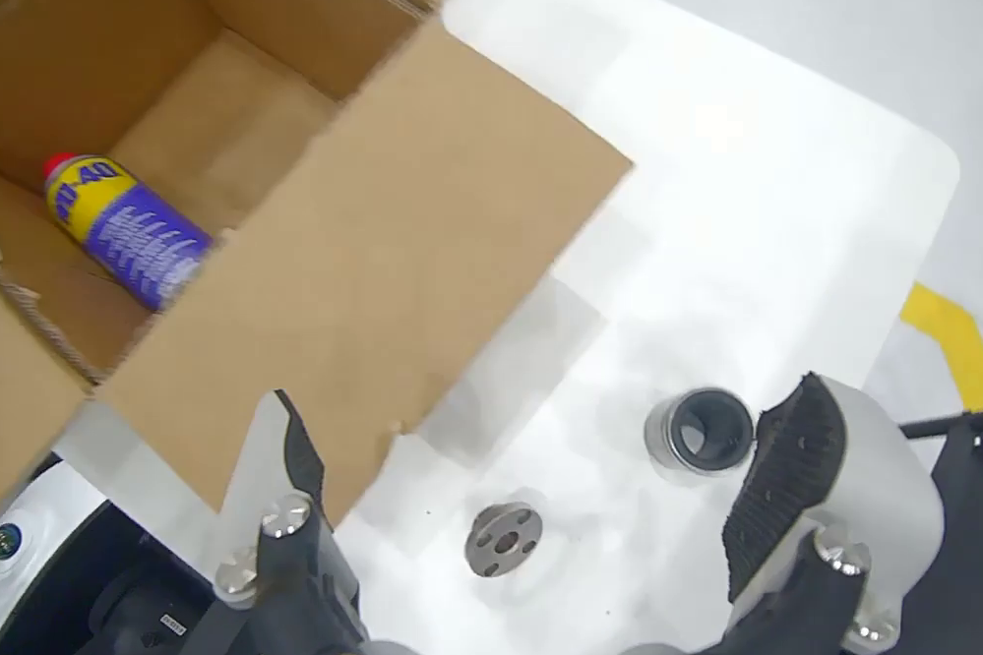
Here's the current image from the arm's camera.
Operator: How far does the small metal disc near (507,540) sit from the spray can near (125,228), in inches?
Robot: Approximately 13.3 inches.
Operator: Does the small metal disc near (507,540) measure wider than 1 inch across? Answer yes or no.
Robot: Yes.
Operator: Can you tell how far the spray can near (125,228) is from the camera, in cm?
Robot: Around 30.9 centimetres.
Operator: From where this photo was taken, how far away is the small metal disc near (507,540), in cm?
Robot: The depth is 29.6 centimetres.
